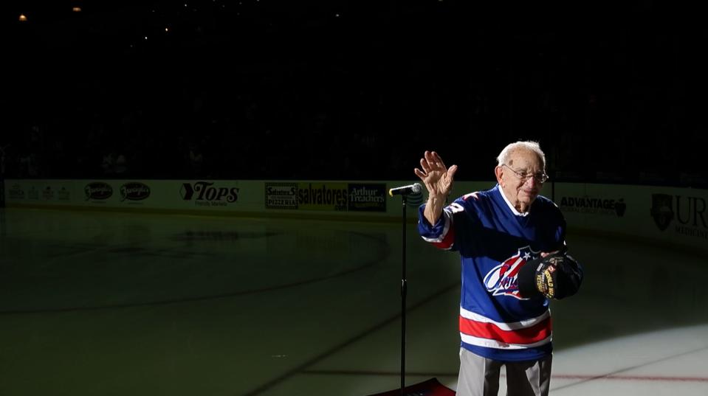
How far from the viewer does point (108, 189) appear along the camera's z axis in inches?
790

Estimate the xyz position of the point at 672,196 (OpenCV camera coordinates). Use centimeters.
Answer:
(509, -2, 1040)

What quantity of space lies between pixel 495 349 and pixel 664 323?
4.20 meters

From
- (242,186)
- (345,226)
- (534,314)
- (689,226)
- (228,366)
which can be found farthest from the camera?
(242,186)

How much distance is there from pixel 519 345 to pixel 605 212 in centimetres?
1050

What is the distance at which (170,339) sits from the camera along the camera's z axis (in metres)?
5.40

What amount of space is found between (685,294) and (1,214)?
18.2m

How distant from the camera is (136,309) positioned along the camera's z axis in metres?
6.55

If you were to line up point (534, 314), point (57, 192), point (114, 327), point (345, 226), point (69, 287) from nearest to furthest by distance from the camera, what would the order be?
point (534, 314) < point (114, 327) < point (69, 287) < point (345, 226) < point (57, 192)

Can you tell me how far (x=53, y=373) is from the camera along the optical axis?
4.49m

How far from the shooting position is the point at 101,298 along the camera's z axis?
7082mm

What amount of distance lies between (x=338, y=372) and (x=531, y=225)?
2.48m

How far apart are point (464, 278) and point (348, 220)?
1372 centimetres

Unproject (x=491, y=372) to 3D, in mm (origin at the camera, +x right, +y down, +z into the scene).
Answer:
(502, 639, 2381)

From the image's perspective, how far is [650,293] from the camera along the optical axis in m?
7.20

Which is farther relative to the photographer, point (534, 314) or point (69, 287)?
point (69, 287)

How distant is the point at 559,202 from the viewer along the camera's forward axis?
42.6ft

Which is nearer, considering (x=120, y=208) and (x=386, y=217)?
(x=386, y=217)

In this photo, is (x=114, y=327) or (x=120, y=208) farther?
(x=120, y=208)

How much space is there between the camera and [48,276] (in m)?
8.52

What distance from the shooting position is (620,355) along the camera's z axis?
15.9ft

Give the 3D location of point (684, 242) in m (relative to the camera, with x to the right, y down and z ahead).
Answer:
(5.12, 0.70, 10.08)

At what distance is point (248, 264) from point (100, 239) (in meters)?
4.86
